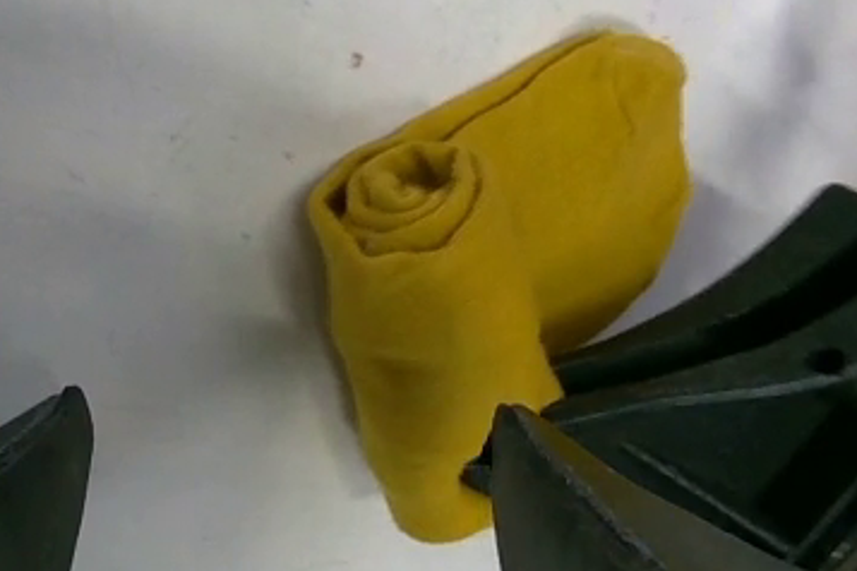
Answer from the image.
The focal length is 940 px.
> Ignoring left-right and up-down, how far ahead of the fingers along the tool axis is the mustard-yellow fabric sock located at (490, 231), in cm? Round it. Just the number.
4
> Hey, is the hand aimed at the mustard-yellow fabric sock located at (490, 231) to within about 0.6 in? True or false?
False
